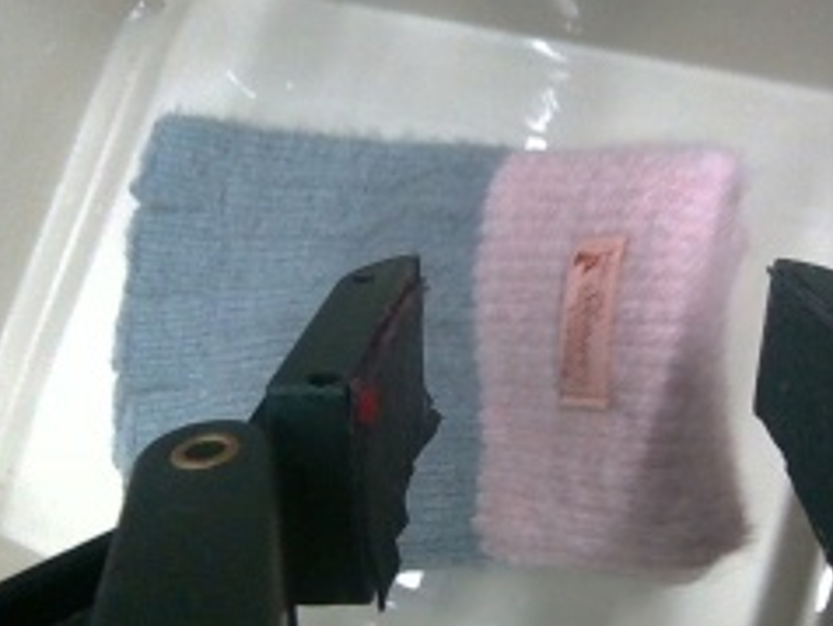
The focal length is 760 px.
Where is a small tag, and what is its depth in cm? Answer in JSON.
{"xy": [589, 302], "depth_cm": 13.6}
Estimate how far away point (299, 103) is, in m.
0.214
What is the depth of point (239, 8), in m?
0.224
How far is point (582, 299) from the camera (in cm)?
13.7
